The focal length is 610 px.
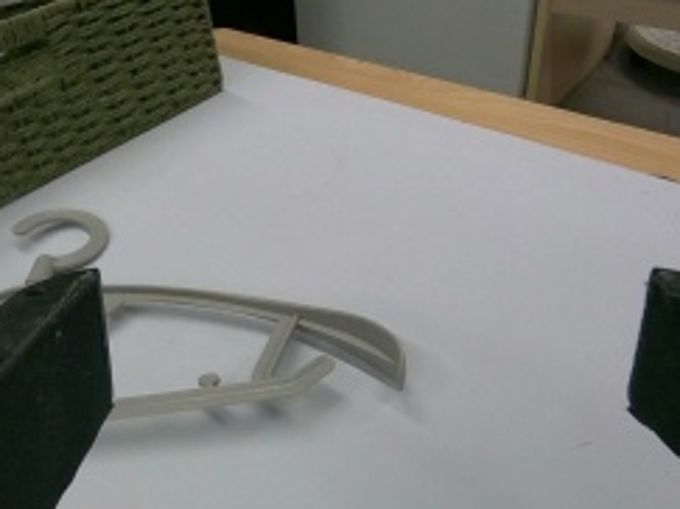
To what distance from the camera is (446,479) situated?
0.26 meters

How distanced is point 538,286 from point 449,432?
0.362 ft

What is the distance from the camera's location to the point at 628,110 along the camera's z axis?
167.5cm

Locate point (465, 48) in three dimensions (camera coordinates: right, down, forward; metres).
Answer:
(0.321, -0.528, 1.574)

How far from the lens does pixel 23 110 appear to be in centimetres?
42.9

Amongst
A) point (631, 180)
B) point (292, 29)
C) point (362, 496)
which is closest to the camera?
point (362, 496)

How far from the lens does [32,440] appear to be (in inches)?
2.83

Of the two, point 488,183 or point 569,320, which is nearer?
point 569,320

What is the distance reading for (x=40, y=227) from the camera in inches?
16.45

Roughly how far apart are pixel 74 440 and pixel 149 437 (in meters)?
0.22

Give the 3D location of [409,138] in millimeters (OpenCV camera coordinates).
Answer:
(54, -90, 474)

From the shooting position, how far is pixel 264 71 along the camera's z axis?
59.3cm

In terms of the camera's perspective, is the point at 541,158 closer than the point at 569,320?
No

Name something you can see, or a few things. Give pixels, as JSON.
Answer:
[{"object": "loose hanger", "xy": [186, 342]}]

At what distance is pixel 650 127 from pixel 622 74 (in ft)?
1.03

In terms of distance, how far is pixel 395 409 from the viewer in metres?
0.29

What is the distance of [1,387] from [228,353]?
0.841 ft

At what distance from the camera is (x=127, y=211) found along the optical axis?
42.7 centimetres
